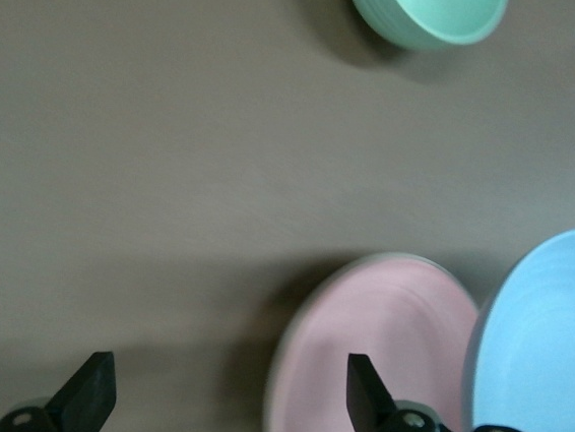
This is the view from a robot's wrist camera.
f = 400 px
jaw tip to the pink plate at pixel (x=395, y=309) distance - 0.159 meters
